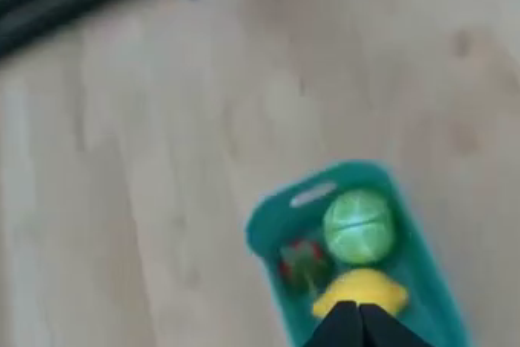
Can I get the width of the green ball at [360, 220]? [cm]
4.8 centimetres

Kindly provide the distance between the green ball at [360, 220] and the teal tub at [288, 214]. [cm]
5.1 centimetres

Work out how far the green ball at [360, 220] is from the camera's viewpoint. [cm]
32.3 centimetres

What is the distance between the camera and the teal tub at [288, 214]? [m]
0.340 metres

